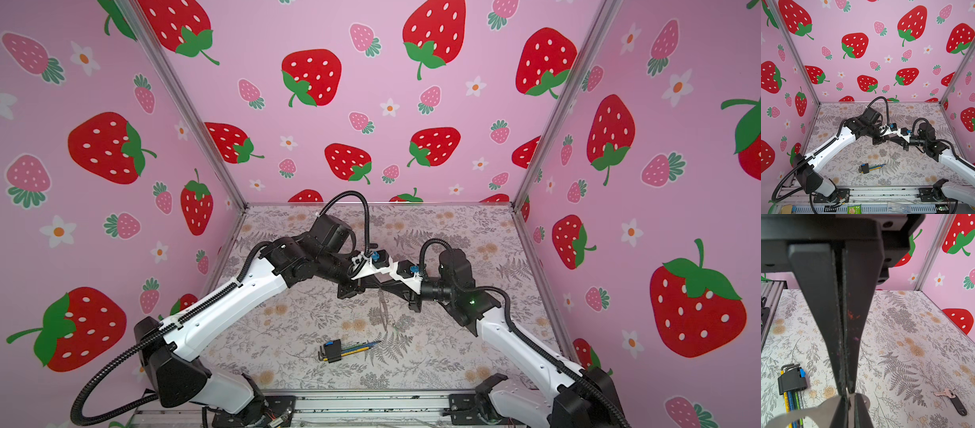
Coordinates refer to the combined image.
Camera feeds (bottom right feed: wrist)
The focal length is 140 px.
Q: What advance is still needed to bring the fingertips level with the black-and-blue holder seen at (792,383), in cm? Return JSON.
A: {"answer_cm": 16.7}
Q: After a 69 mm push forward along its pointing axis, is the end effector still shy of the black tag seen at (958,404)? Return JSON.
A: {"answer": true}
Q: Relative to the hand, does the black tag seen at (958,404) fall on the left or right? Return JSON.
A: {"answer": "right"}
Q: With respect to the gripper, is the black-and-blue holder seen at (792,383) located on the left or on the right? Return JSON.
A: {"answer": "left"}
